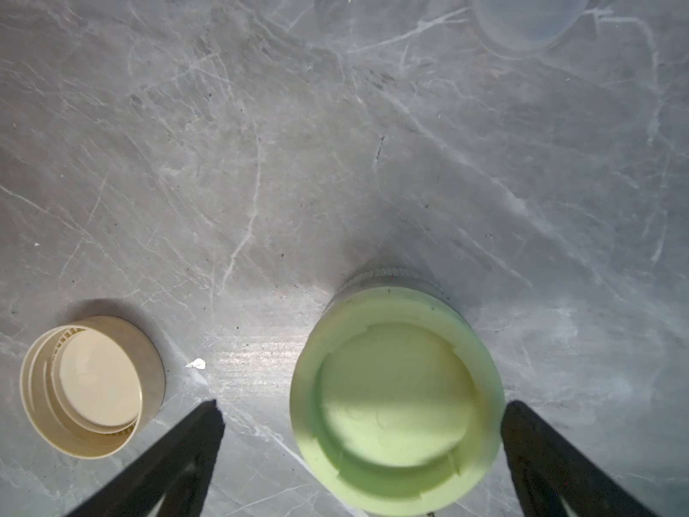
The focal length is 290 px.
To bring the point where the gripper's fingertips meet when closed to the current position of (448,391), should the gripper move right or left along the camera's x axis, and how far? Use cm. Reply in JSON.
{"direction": "right", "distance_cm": 3.3}

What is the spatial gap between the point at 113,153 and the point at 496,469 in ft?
0.988

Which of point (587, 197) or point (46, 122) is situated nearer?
point (587, 197)

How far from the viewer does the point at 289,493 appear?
0.199 meters

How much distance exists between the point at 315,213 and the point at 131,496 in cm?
13.3

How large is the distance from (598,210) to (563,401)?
0.349ft

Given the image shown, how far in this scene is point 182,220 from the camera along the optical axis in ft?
0.608

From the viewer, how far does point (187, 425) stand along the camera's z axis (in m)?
0.085

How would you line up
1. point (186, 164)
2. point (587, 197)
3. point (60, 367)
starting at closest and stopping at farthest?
1. point (587, 197)
2. point (186, 164)
3. point (60, 367)

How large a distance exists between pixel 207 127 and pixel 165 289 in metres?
0.098

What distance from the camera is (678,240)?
0.149 meters

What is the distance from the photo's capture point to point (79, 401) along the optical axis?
0.676 ft

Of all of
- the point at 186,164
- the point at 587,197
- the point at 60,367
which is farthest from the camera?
the point at 60,367

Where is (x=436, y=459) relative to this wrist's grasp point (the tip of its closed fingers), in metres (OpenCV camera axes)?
(0.030, 0.024, 0.016)

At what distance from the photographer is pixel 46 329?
0.208m

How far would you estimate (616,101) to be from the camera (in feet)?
0.474

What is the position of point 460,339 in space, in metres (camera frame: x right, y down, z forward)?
(0.042, 0.027, 0.102)

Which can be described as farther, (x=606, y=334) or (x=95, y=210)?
(x=95, y=210)

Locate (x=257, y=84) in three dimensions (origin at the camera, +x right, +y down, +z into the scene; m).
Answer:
(-0.050, -0.094, 0.169)

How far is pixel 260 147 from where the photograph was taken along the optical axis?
0.569ft

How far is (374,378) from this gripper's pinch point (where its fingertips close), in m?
0.019

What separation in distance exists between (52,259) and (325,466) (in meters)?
0.216

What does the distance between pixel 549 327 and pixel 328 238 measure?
0.139 m

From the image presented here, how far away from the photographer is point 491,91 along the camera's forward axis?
0.500ft

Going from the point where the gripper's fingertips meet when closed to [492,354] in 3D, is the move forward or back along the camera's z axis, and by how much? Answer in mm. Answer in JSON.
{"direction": "forward", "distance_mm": 74}

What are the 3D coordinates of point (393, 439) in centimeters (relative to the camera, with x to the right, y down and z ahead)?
(2.0, 6.7, 11.5)
